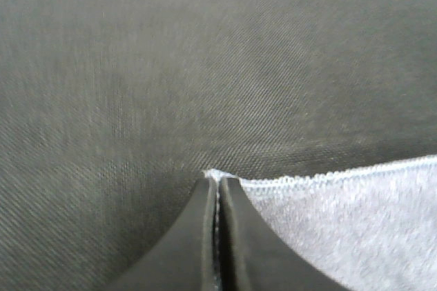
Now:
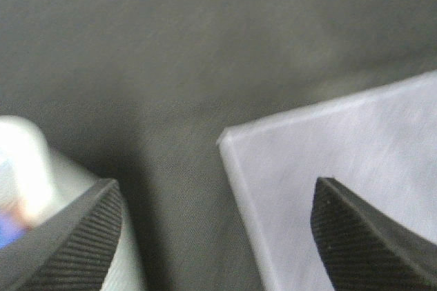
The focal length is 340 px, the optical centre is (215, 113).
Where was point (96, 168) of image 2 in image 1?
out of view
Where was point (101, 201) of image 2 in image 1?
on the gripper
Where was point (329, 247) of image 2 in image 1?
on the gripper
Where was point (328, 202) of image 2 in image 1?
on the gripper
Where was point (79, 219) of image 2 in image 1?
on the gripper
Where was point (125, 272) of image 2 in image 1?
out of view
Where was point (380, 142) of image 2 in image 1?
out of view
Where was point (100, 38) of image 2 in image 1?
out of view
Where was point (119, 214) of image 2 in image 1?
on the gripper
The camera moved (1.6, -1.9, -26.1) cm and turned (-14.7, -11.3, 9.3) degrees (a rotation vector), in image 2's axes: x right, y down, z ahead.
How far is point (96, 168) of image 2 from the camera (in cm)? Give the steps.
Match in image 1: out of view, so can't triangulate
Estimated depth: about 44.6 cm
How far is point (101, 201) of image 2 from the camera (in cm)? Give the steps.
Match in image 1: it moves with the camera, so can't triangulate
Estimated depth: about 10.1 cm
